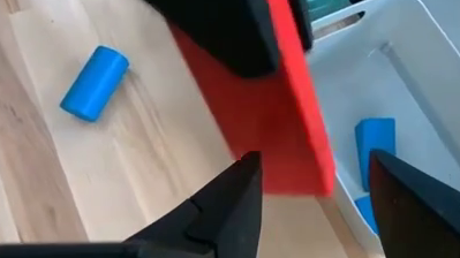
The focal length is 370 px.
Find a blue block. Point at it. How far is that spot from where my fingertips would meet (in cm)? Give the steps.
Where the fingertips would meet: at (321, 164), depth ≈ 10.9 cm
Blue block: at (91, 90), depth ≈ 30.9 cm
Forward = object depth − fingertip depth = 30.9 − 10.9 = 20.0 cm
Right of the fingertips ≈ -17.2 cm
Down from the fingertips ≈ -2.8 cm
Straight-line distance = √(forward² + right² + down²) = √(20.0² + (-17.2)² + (-2.8)²) = 26.5 cm
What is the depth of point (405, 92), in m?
0.380
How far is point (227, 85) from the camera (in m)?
0.108
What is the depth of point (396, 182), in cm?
8.4
